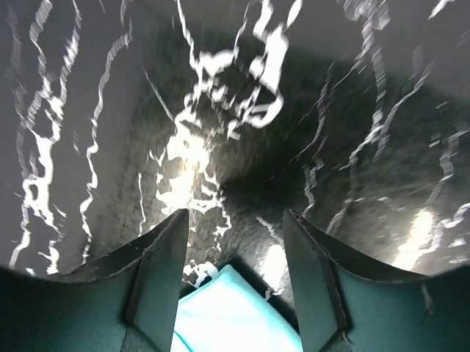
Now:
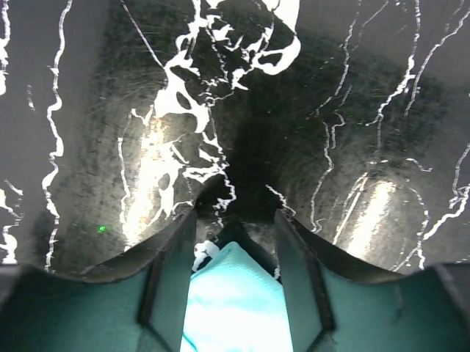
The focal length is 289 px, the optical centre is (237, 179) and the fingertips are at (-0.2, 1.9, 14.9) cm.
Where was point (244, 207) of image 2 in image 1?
[239, 236]
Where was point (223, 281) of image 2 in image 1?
[220, 298]
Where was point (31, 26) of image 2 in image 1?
[79, 90]
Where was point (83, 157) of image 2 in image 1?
[112, 189]
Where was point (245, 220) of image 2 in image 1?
[239, 246]
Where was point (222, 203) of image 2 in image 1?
[219, 231]
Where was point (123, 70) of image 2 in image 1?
[144, 122]
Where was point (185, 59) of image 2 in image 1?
[190, 114]
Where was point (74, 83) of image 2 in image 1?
[108, 133]
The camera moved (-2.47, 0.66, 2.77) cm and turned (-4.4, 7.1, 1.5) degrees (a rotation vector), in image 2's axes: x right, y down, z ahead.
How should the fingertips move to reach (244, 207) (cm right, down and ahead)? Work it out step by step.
In image 1: (239, 236)
Lens distortion: small
Corrected for the turn = (239, 236) rotated by (4.4, -7.1, -1.5) degrees = (204, 214)
Shift in x = 204 - 244 = -40 px
Pixels from centre = 204 - 237 = -33 px
Depth = (focal length * move right - pixels from centre * move ahead) / shift = (289 * (-2.47) - (-33) * 2.77) / (-40) = (-713.83 - (-91.41)) / (-40) = -622.42 / (-40) = 15.6 cm
Right of the camera = (x - centre x) * depth / focal length = (244 - 237) * 15.6 / 289 = 0.4 cm
Down from the camera = (y - centre y) * depth / focal length = (207 - 179) * 15.6 / 289 = 1.5 cm
Offset = (right, down, depth) - fingertips = (0.4, 1.5, 15.6) - (-0.2, 1.9, 14.9) = (0.6, -0.4, 0.7) cm
If I closed now, would that point be between the fingertips? maybe
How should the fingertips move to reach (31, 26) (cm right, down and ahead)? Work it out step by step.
In image 1: (79, 90)
Lens distortion: small
Corrected for the turn = (79, 90) rotated by (4.4, -7.1, -1.5) degrees = (20, 62)
Shift in y = 62 - 26 = 36 px
Pixels from centre = 62 - 179 = -117 px
Depth = (focal length * move down - pixels from centre * move ahead) / shift = (289 * 0.66 - (-117) * 2.77) / 36 = (190.74 - (-324.09)) / 36 = 514.83 / 36 = 14.3 cm
Right of the camera: about -10.4 cm
Down from the camera: about -7.7 cm
Offset = (right, down, depth) - fingertips = (-10.4, -7.7, 14.3) - (-0.2, 1.9, 14.9) = (-10.2, -9.6, -0.6) cm
If I closed now, would that point be between the fingertips? no
